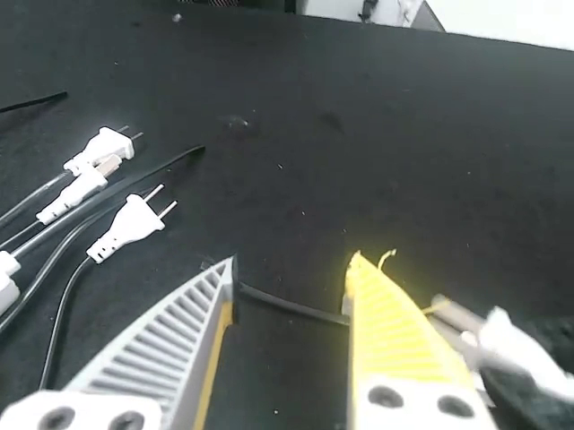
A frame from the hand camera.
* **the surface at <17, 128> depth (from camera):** 26.6 centimetres
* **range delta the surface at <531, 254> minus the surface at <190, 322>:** 18.2 centimetres
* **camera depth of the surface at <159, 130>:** 28.8 centimetres
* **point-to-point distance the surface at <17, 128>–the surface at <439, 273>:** 28.5 centimetres
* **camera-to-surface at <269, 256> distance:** 24.0 centimetres
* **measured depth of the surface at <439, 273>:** 25.5 centimetres
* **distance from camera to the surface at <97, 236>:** 22.4 centimetres
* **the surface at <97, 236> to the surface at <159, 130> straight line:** 9.7 centimetres
